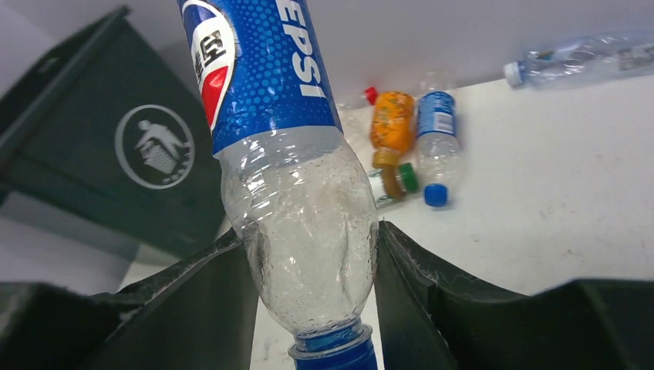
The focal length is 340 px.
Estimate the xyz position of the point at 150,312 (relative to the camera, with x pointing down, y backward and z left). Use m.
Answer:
(0.018, -0.046, 0.024)

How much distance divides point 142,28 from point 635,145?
748mm

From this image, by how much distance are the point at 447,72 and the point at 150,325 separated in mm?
574

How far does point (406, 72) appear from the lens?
0.553 metres

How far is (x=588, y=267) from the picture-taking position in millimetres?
336

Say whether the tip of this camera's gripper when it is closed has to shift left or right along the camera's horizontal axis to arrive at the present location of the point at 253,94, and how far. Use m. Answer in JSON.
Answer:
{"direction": "left", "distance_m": 0.021}

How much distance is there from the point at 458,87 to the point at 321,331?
0.541 m

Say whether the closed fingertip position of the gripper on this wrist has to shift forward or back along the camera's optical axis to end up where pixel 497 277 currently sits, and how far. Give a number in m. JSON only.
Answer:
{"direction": "forward", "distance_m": 0.222}

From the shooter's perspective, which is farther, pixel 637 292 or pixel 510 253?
pixel 510 253

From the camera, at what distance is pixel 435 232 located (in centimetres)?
43.4

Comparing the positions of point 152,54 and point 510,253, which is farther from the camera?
point 152,54

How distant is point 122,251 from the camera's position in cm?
60.7

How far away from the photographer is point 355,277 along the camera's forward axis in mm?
111

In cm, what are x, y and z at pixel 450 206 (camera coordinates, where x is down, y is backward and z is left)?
(3.0, -44.4, -16.8)

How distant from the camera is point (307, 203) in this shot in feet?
0.358

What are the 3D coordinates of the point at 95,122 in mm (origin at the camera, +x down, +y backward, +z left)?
(-81, -436, 302)

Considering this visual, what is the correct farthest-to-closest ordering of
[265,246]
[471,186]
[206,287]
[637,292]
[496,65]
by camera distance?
[496,65] > [471,186] > [265,246] > [206,287] > [637,292]

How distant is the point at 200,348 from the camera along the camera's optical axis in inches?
2.59

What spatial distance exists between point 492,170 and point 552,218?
95 mm

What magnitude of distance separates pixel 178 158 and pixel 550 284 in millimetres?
539

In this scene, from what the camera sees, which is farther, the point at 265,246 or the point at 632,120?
the point at 632,120

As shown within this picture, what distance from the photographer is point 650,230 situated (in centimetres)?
32.8

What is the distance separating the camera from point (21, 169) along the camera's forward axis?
1.205 ft

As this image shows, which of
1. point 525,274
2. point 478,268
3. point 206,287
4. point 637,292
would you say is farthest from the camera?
point 478,268

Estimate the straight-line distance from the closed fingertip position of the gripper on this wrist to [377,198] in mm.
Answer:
324

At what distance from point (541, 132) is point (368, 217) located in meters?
0.429

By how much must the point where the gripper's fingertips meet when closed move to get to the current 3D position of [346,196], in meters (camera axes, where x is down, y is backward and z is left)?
(-0.014, 0.035, -0.010)
